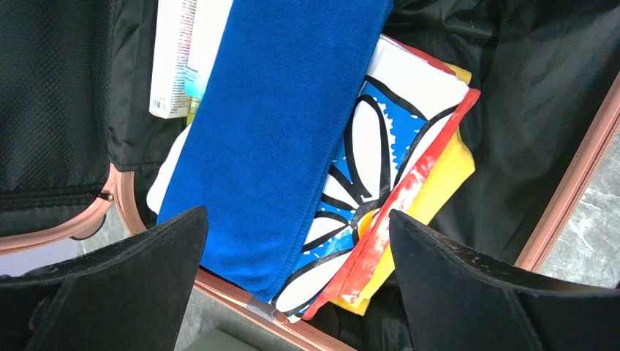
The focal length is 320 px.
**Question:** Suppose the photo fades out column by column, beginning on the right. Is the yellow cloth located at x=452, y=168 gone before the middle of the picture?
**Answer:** yes

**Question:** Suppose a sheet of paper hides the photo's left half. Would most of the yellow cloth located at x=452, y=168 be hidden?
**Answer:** no

